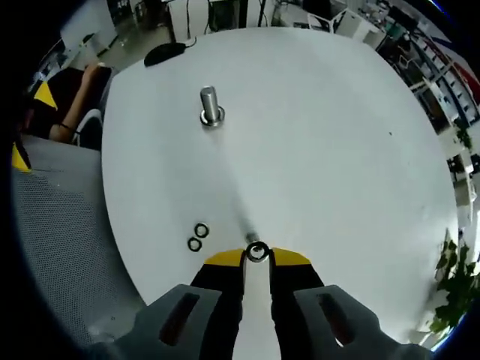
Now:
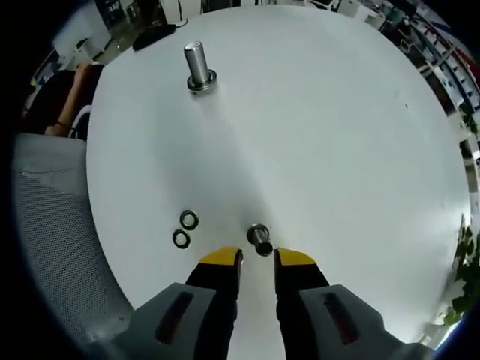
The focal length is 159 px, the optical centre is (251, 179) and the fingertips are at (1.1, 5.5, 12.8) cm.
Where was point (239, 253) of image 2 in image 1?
[244, 254]
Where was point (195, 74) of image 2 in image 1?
[207, 112]
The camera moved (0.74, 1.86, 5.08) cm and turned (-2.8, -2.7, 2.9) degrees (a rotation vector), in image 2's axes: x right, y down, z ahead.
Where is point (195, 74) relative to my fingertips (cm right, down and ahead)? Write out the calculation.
In image 1: (207, 112)
Lens distortion: too large to triangulate
Depth ≈ 13.3 cm
Right of the camera ≈ -5.9 cm
Down from the camera ≈ -11.1 cm
Offset = (right, down, depth) - fingertips = (-5.9, -11.1, 13.3) - (1.1, 5.5, 12.8) = (-7.0, -16.6, 0.5) cm
Would the fingertips close on that exact spot? no
